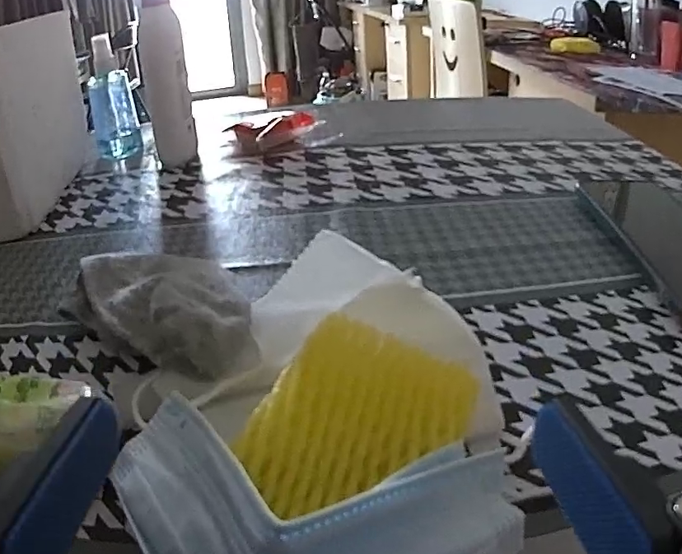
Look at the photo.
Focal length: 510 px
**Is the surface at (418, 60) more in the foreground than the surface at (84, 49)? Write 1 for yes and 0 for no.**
1

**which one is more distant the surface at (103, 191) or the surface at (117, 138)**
surface at (117, 138)

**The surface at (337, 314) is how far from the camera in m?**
0.19

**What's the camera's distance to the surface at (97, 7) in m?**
3.04

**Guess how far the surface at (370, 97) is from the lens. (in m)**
2.55

